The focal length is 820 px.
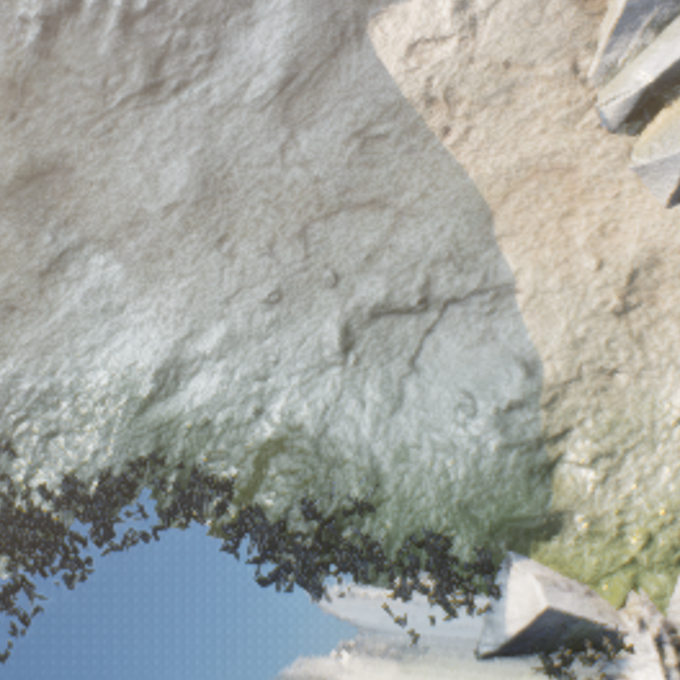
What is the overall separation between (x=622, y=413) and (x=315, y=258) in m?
6.83

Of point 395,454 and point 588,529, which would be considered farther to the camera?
point 395,454

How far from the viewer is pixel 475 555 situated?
42.5 ft

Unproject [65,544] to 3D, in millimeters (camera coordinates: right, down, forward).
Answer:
(-4842, 3488, 14593)

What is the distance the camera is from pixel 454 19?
20779mm

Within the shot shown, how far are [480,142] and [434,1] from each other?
18.0 ft

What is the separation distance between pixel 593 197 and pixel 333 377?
6.10 metres

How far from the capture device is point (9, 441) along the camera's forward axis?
16.2 m

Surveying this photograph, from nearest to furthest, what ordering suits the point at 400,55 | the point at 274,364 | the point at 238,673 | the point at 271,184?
the point at 238,673 → the point at 274,364 → the point at 271,184 → the point at 400,55

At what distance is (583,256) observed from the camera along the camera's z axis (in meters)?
16.0

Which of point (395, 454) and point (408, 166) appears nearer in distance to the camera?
point (395, 454)

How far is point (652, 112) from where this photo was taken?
17174 mm

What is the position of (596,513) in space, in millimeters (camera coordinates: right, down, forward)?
(3431, 2259, 12944)

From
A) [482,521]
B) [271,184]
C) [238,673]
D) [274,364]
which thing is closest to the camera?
[238,673]

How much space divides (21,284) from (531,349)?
38.8 feet

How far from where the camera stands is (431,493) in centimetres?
1382

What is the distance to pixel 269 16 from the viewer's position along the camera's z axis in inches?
894

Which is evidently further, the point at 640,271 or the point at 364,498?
the point at 640,271

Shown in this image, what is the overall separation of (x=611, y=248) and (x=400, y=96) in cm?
689

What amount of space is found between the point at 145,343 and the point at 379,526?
22.2 ft

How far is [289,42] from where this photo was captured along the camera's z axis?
21909 millimetres

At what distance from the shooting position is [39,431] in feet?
54.2

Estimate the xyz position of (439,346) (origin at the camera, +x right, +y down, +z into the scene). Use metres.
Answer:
(1.68, -0.02, 15.67)
